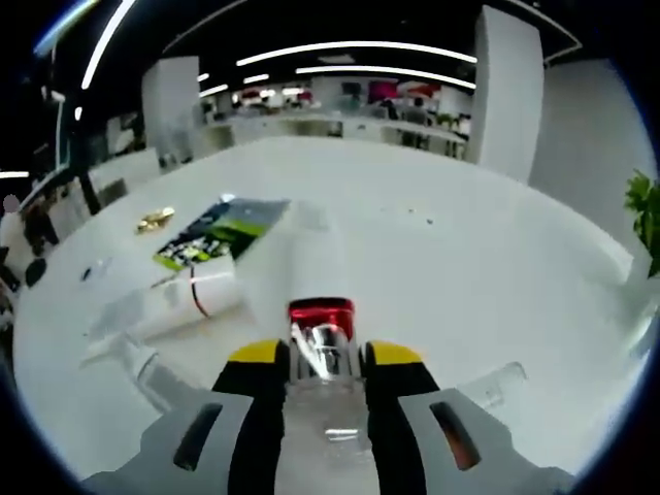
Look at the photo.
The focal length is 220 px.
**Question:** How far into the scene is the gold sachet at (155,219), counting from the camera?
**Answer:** approx. 28cm

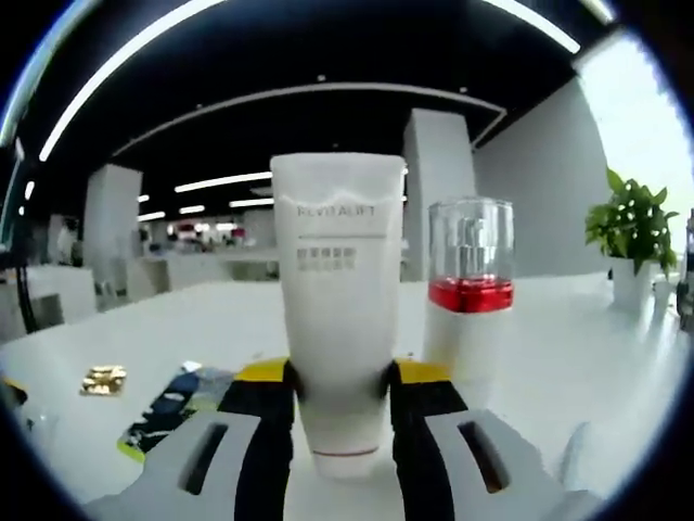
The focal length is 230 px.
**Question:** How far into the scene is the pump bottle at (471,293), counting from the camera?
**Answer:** approx. 9cm

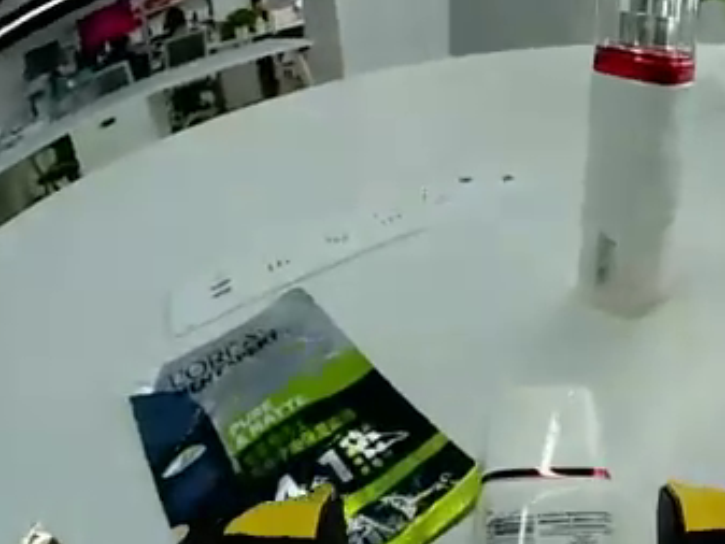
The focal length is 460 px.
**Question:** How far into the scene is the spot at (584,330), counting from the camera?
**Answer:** approx. 20cm

